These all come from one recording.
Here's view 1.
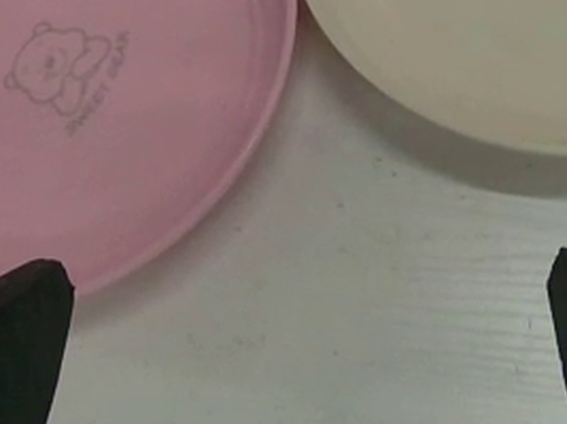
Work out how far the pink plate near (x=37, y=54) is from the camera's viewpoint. About 33.1 cm
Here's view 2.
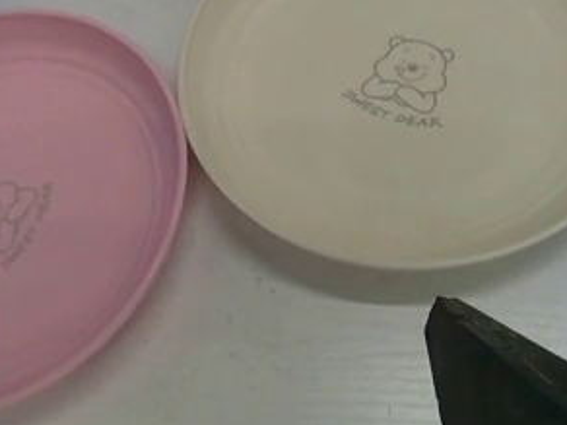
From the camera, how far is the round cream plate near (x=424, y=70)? About 35.0 cm
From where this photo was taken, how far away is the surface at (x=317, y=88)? About 35.4 cm
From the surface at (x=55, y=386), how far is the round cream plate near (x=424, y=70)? About 21.1 cm
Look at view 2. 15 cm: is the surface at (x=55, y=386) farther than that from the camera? Yes
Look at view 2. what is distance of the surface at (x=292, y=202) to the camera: About 33.1 cm
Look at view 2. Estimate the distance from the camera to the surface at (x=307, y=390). About 29.5 cm
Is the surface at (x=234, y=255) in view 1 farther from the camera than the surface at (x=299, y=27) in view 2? No
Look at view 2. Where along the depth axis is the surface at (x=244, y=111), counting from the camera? About 35.6 cm
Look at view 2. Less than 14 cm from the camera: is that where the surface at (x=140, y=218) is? No
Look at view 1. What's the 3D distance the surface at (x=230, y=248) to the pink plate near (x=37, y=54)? About 11.6 cm
